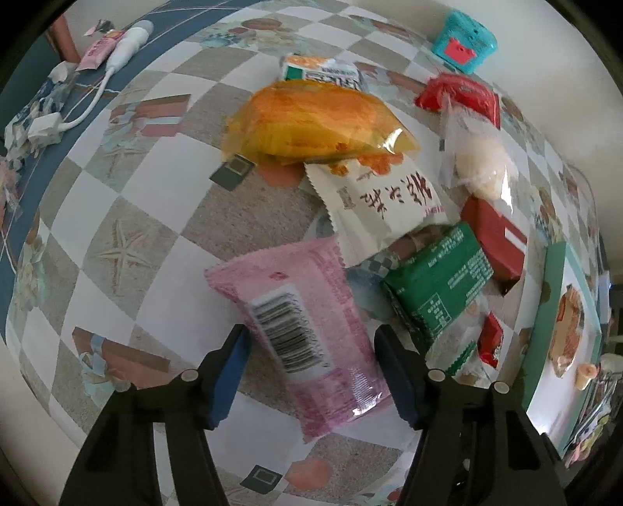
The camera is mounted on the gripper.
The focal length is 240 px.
the spot at pixel (388, 279) depth:
12.4 cm
the spot at pixel (336, 308) camera range:
9.5 cm
the spot at pixel (271, 443) depth value:
11.6 cm
direct distance the spot at pixel (434, 363)–the spot at pixel (336, 308):
9.9 cm
dist the spot at pixel (277, 418) to the spot at pixel (118, 223):
16.3 cm
camera depth of the spot at pixel (118, 223):
12.2 cm
depth reading for the spot at pixel (434, 363):
13.8 cm
